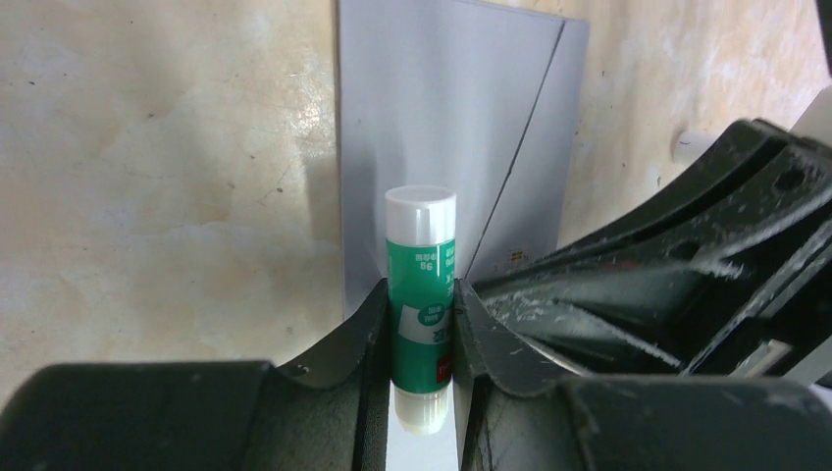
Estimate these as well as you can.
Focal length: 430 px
The span of the green label at pixel (420,265) from edge to edge is 16 millimeters.
Of the small white round cap at pixel (420,407) and the small glue stick, the one sitting further away is the small white round cap.
The estimated depth of the green label at pixel (420,265) from the camera is 112 millimeters.
